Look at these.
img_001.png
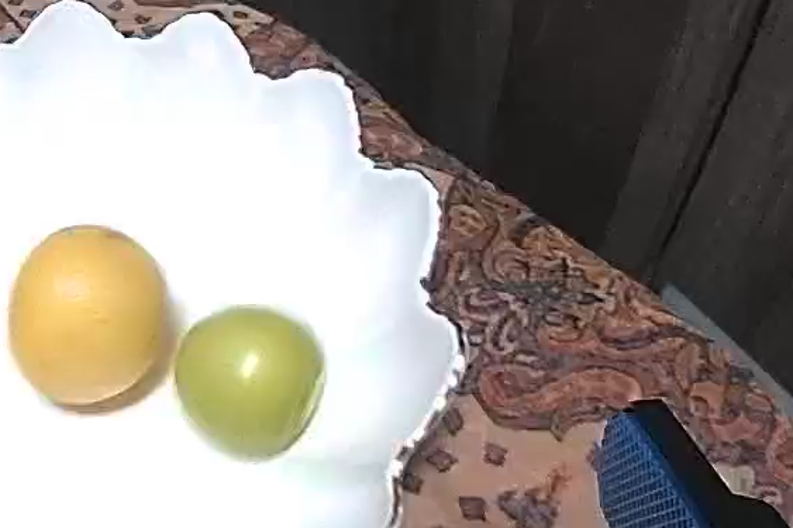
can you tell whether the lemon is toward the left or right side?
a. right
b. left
b. left

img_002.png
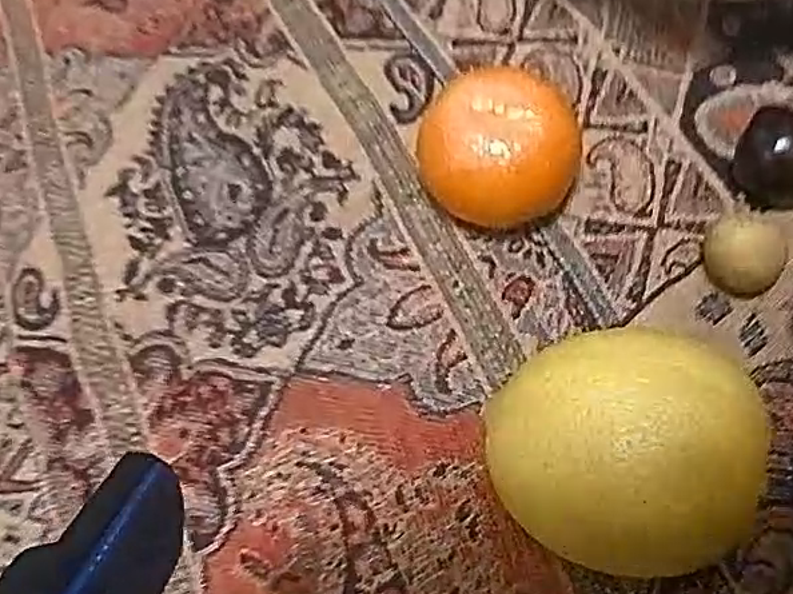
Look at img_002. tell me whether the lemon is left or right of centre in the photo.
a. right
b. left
a. right

